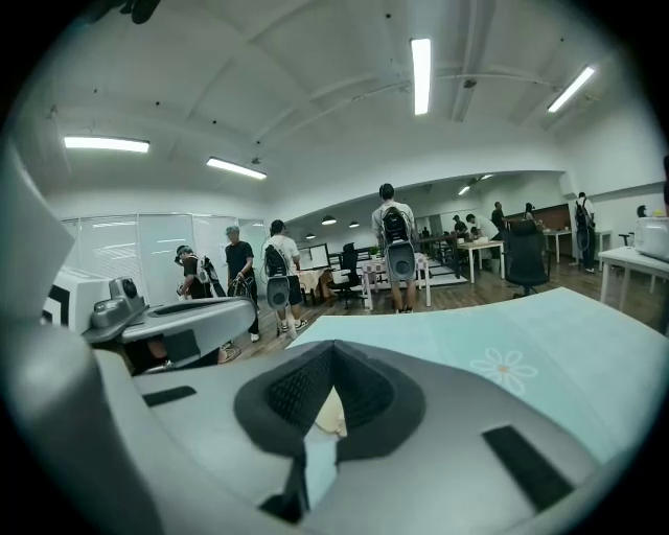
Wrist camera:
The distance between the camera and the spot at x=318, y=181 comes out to 11 feet.
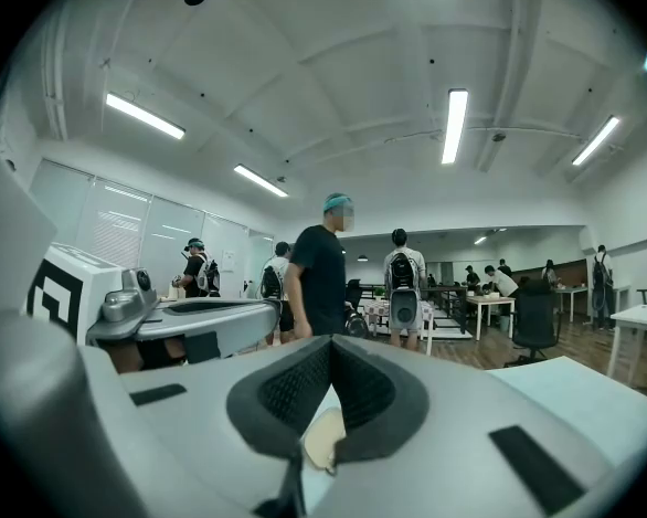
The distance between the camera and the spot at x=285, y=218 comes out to 15 feet.
